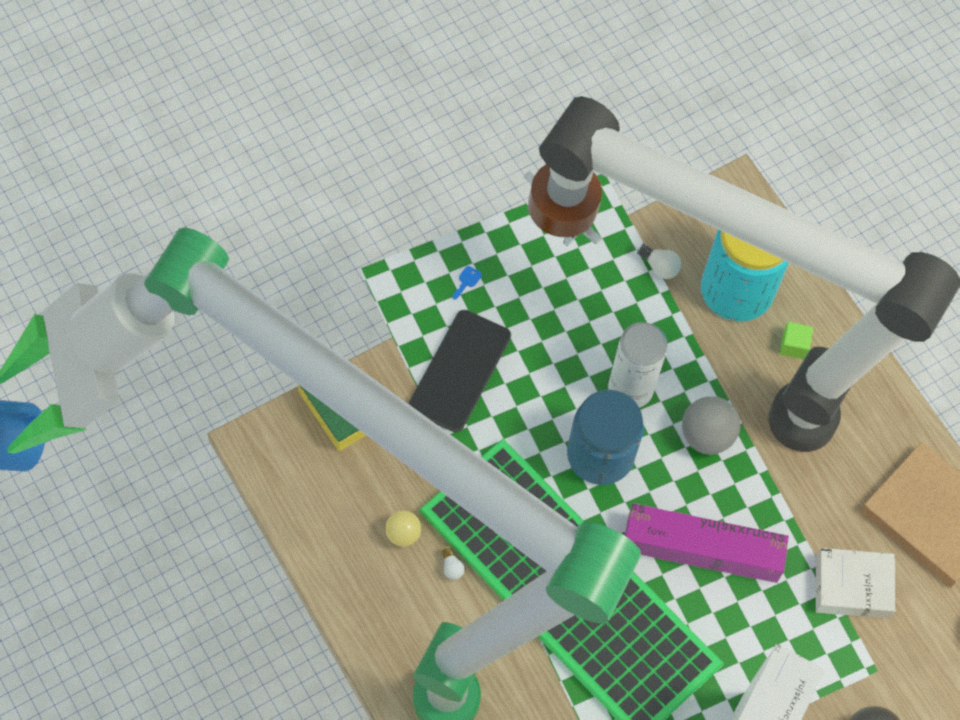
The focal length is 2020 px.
camera-to-surface at <58, 39> distance (meters)	3.3
the surface at <434, 78> or the ball at <711, 425> in front	ball at <711, 425>
depth reading for the box at <855, 583> (meters)	2.3
the jar at <740, 278> depth estimate (meters)	2.3
the surface at <30, 464> depth estimate (meters)	2.1
range the box at <855, 583> to the surface at <589, 632> (meters)	0.3
the jar at <740, 278> / the surface at <112, 74> distance (meters)	1.4
